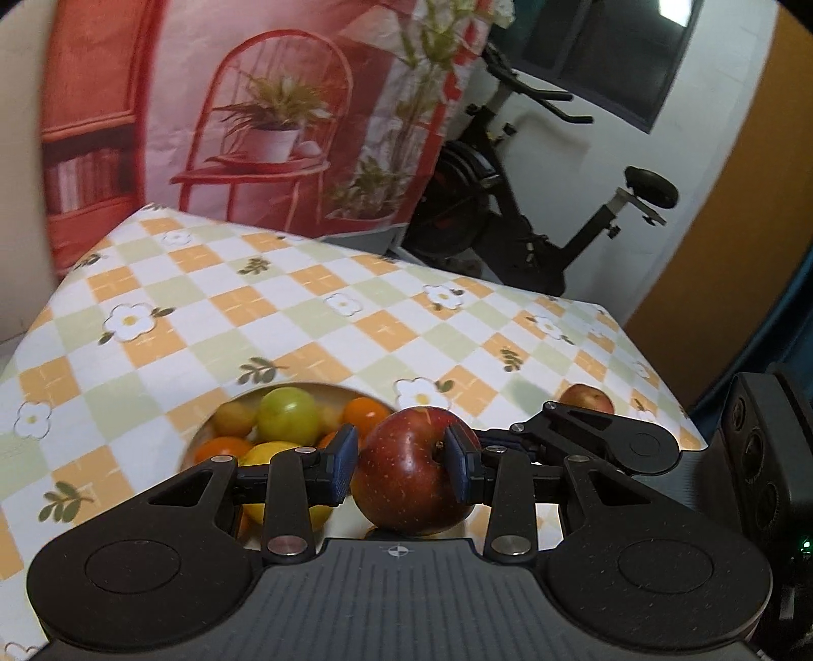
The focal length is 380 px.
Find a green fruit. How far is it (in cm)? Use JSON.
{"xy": [287, 415], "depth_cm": 24.4}
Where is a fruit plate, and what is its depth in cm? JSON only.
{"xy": [325, 389], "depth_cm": 29.7}
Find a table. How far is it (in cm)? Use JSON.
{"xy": [229, 316], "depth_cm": 35.8}
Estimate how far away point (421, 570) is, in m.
0.055
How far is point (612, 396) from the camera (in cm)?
47.8
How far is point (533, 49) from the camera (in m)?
1.321
